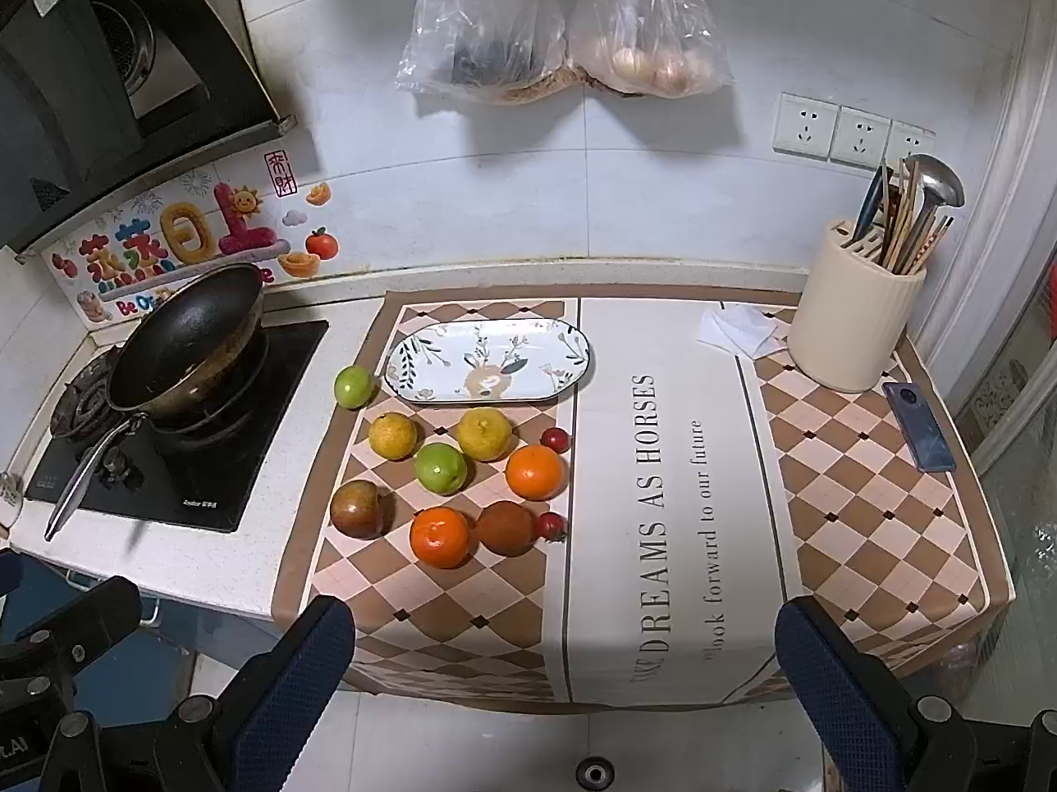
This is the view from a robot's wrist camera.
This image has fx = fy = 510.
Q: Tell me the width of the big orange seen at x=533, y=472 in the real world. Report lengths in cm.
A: 6.3 centimeters
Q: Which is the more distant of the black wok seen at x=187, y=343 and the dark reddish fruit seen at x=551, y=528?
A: the black wok
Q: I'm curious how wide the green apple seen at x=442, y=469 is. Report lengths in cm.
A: 5.9 centimeters
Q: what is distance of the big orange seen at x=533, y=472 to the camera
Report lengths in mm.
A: 538 millimeters
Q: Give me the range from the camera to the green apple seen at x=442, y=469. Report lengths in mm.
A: 543 millimeters
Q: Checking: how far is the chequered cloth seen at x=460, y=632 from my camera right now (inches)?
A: 18.8 inches
